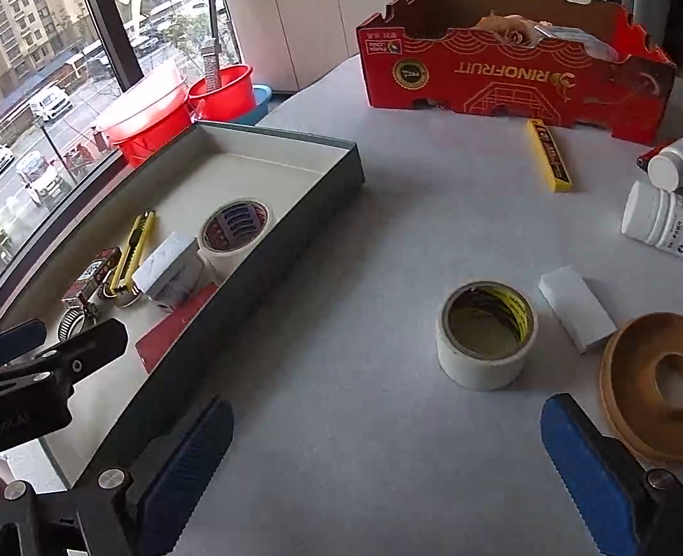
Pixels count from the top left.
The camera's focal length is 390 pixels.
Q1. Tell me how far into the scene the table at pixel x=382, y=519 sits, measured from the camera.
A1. Around 149 mm

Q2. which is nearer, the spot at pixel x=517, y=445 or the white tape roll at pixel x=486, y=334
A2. The spot at pixel x=517, y=445

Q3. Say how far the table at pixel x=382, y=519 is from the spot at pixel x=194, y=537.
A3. Around 96 mm

